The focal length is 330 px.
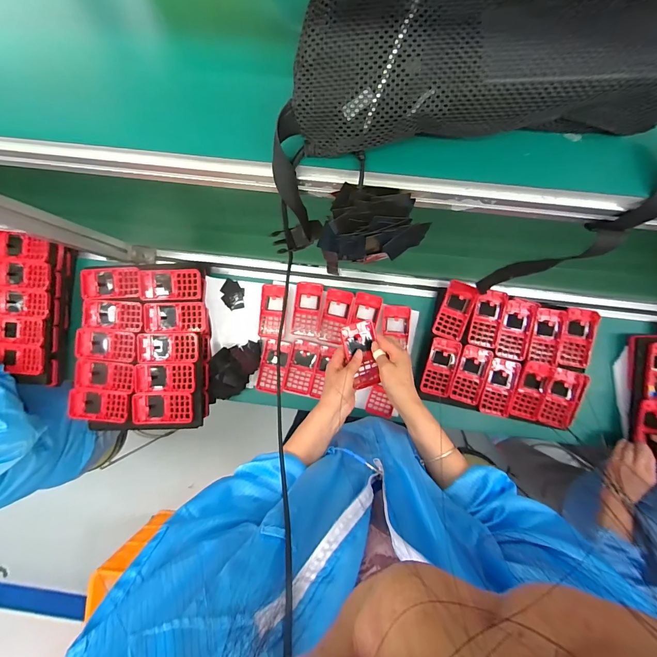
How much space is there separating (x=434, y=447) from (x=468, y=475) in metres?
0.060

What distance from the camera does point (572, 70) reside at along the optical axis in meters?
0.243

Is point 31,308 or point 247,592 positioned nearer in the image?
point 247,592

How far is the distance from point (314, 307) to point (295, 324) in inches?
2.41

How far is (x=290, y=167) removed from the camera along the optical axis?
280 mm

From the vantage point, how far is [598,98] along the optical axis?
0.804 feet

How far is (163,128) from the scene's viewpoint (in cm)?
83.9

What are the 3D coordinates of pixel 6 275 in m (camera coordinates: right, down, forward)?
(-0.733, -0.121, 0.747)

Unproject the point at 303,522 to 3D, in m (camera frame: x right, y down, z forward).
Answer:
(-0.028, 0.217, 0.366)

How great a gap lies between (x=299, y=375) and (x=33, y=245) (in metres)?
0.666

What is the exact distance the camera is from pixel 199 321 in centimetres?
70.4

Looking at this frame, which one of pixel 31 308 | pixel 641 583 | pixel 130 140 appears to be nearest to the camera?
pixel 641 583

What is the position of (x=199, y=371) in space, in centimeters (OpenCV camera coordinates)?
(-28.2, 9.4, 71.8)

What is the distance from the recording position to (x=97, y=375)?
715mm

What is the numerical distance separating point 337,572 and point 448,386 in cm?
51.9

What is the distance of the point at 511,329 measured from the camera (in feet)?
2.374

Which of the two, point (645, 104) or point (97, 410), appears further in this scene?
point (97, 410)

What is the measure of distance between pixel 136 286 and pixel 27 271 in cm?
28.4

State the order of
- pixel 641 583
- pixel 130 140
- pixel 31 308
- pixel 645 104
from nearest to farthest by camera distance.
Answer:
pixel 645 104 < pixel 641 583 < pixel 31 308 < pixel 130 140

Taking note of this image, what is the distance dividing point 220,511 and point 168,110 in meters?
0.914

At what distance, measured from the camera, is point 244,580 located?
0.887 ft

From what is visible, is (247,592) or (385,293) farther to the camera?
(385,293)

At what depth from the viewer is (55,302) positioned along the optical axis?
754 mm
